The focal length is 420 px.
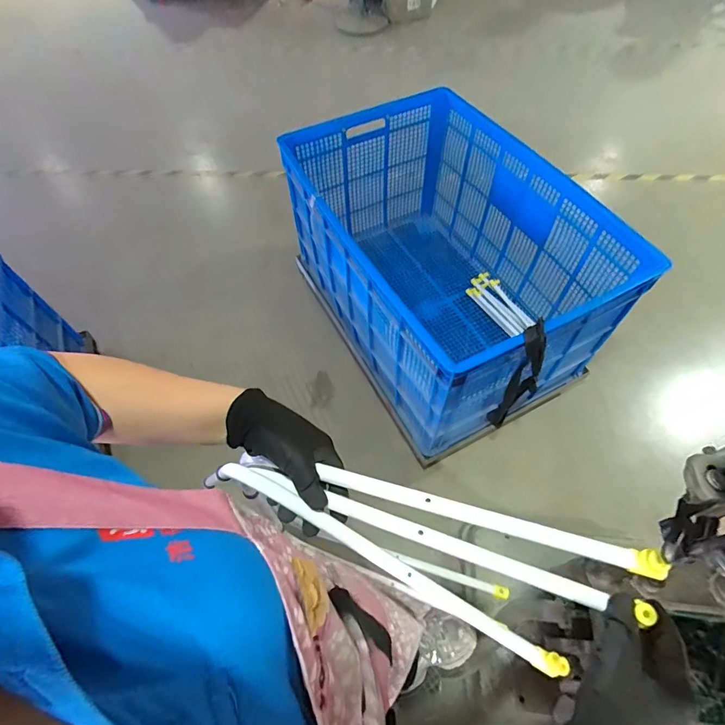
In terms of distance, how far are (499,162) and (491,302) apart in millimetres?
525

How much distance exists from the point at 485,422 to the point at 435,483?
1.206 feet

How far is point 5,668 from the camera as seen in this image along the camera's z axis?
133 mm

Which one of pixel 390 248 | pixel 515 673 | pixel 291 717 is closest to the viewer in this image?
pixel 291 717

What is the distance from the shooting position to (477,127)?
1.522 m

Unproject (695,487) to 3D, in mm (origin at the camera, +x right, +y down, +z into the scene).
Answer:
(216, 81, 274)

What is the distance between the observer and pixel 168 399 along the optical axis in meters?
0.401

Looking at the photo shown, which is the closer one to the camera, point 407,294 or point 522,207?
point 522,207

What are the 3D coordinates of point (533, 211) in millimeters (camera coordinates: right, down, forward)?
(601, -532, 1488)

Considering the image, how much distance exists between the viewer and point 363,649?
0.453 meters

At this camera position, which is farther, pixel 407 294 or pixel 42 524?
pixel 407 294

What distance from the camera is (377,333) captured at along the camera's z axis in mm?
1324

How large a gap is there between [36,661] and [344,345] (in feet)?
5.182

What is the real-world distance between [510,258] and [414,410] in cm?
80.0

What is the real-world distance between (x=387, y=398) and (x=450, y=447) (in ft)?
0.895

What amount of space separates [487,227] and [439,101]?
1.636 feet

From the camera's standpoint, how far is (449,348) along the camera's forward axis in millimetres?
1737

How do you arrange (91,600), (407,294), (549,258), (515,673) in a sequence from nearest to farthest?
(91,600) → (515,673) → (549,258) → (407,294)

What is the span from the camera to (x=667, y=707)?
1.001ft

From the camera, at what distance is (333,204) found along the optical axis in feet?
5.873

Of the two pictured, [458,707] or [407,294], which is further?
[407,294]

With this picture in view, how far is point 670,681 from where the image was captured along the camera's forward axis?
313 millimetres

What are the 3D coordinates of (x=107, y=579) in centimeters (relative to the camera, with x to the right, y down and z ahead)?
(-11.0, 9.4, 18.3)
